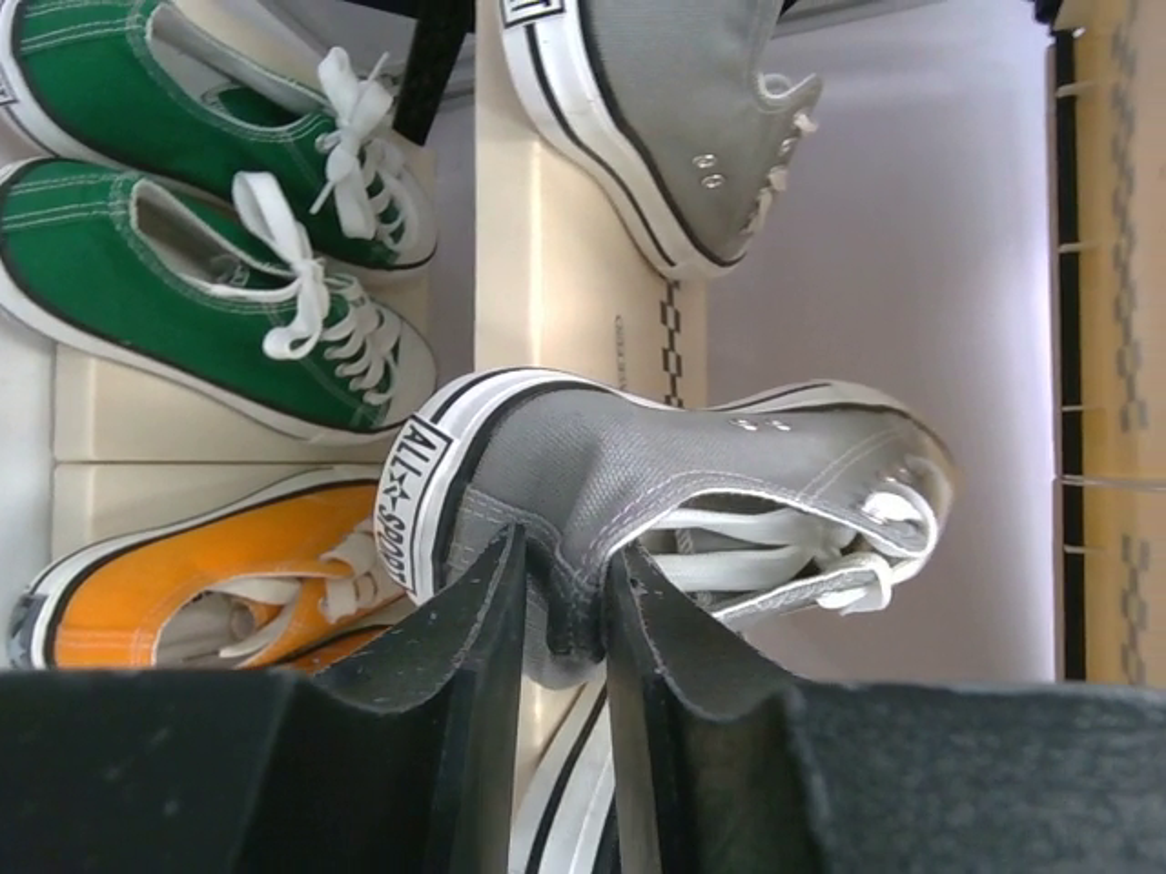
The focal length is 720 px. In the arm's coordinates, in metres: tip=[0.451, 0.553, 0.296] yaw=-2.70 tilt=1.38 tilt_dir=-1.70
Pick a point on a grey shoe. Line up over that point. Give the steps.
Grey shoe: pixel (729, 474)
Spot straight below the gripper: (429, 537)
Gap right in the image ≈ 0.009 m
Gap up in the image ≈ 0.014 m
Image right, in the arm's axes = (cos(yaw), sin(yaw)) = (cos(-2.70), sin(-2.70)) = (-0.904, -0.427)
Image up, in the arm's axes = (-sin(yaw), cos(yaw)) = (0.427, -0.904)
Move = gap right × image right + gap up × image up = 0.009 × (-0.904, -0.427) + 0.014 × (0.427, -0.904) = (-0.002, -0.016) m
Target = tip + move = (0.451, 0.553) + (-0.002, -0.016) = (0.449, 0.537) m
Length of the move = √((-0.002)² + (-0.016)²) = 0.016 m
Already lined up (within 0.02 m)? 0.016 < 0.02, so yes
